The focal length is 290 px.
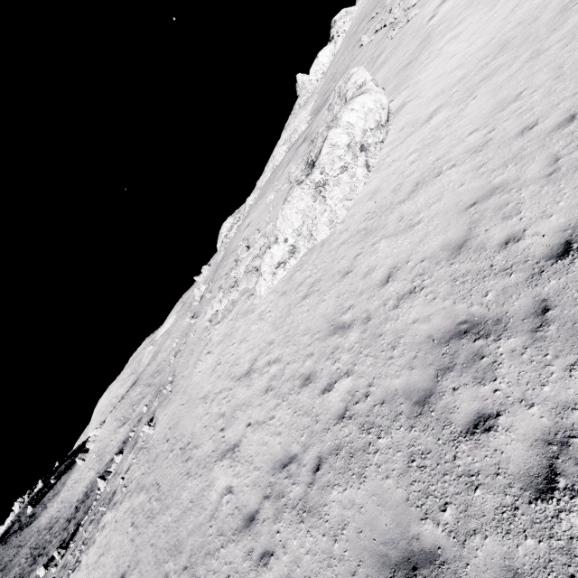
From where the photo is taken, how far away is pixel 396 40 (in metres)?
18.8

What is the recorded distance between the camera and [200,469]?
11.4m

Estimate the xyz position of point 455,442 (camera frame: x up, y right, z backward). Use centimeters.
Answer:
(-263, 286, -496)

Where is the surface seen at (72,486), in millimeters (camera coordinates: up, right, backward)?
(-50699, -55571, -74250)

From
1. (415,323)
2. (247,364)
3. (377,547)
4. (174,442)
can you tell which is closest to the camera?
(377,547)

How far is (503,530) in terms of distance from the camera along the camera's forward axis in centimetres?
388

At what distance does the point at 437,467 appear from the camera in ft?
16.3

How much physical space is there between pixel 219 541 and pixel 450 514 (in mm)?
7013

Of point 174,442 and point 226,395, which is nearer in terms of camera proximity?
point 226,395

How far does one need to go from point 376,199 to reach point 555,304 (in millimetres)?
8402

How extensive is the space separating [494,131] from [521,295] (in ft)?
21.1

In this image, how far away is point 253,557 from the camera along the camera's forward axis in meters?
6.96

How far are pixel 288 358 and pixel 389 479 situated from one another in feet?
19.1

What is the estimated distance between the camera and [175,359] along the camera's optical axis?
24156 millimetres

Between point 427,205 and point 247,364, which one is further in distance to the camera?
point 247,364

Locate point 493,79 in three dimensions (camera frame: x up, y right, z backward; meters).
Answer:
(7.67, 7.50, -10.60)

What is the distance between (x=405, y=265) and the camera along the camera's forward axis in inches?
344

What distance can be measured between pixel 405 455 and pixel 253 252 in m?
15.8

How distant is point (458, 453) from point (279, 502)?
4.76 meters

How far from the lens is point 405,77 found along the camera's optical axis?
15.9 meters

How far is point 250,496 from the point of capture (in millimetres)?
8328

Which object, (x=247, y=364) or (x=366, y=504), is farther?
(x=247, y=364)

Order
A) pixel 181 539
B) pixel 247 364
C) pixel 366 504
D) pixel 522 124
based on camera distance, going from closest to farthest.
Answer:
pixel 366 504 → pixel 522 124 → pixel 181 539 → pixel 247 364
